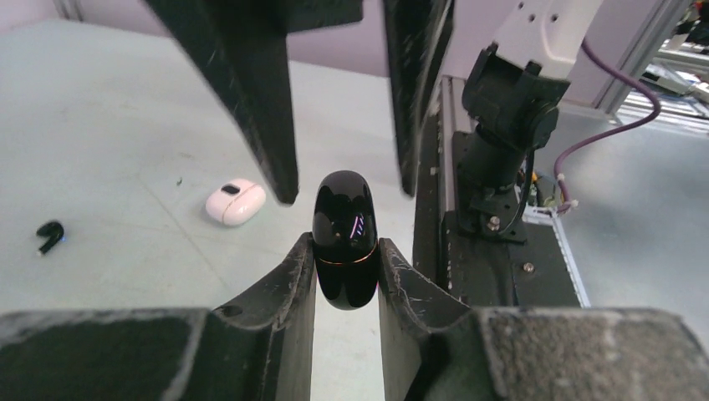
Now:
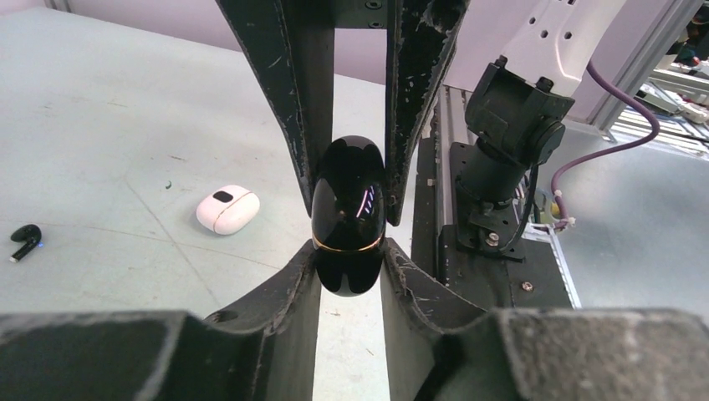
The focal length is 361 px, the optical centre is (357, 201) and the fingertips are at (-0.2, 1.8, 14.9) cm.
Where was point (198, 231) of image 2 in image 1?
[208, 223]
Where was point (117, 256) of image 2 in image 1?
[134, 248]
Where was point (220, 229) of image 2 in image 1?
[228, 220]
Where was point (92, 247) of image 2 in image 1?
[110, 240]
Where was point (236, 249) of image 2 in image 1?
[244, 238]
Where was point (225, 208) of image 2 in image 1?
[232, 200]
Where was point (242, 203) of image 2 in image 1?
[249, 195]
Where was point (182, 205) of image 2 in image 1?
[192, 199]
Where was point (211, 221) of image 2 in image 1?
[219, 213]
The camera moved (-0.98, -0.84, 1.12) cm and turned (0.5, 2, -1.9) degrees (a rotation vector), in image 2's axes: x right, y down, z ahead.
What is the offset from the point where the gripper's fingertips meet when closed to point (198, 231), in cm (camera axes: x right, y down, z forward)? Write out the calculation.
Same point in image 1: (208, 223)
Lens distortion: small
Corrected for the turn = (208, 223) rotated by (-0.5, -2, 1.9) degrees = (192, 221)
Parallax in y = 221 − 231 = -10 px
Pixels from centre = 221 − 201 = 20 px
Depth = (focal length × move down − pixels from centre × move ahead) ÷ parallax = (361 × (-0.84) − 20 × 1.12) ÷ (-10) = (-303.24 − 22.4) ÷ (-10) = -325.64 ÷ (-10) = 32.6 cm
Right of the camera = (x − centre x) × depth ÷ focal length = (198 − 357) × 32.6 ÷ 361 = -14.4 cm
Down from the camera = (y − centre y) × depth ÷ focal length = (231 − 201) × 32.6 ÷ 361 = 2.7 cm
From the fingertips = (right, down, depth) − fingertips = (-14.4, 2.7, 32.6) − (-0.2, 1.8, 14.9) = (-14.2, 0.9, 17.7) cm
Would the fingertips close on that exact spot? no
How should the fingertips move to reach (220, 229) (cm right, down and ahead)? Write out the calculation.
Same point in image 1: (228, 220)
Lens distortion: small
Corrected for the turn = (228, 220) rotated by (-0.5, -2, 1.9) degrees = (213, 219)
Parallax in y = 219 − 229 = -10 px
Pixels from centre = 219 − 201 = 18 px
Depth = (focal length × move down − pixels from centre × move ahead) ÷ parallax = (361 × (-0.84) − 18 × 1.12) ÷ (-10) = (-303.24 − 20.16) ÷ (-10) = -323.4 ÷ (-10) = 32.3 cm
Right of the camera = (x − centre x) × depth ÷ focal length = (220 − 357) × 32.3 ÷ 361 = -12.3 cm
Down from the camera = (y − centre y) × depth ÷ focal length = (229 − 201) × 32.3 ÷ 361 = 2.5 cm
From the fingertips = (right, down, depth) − fingertips = (-12.3, 2.5, 32.3) − (-0.2, 1.8, 14.9) = (-12.1, 0.7, 17.4) cm
Would the fingertips close on that exact spot? no
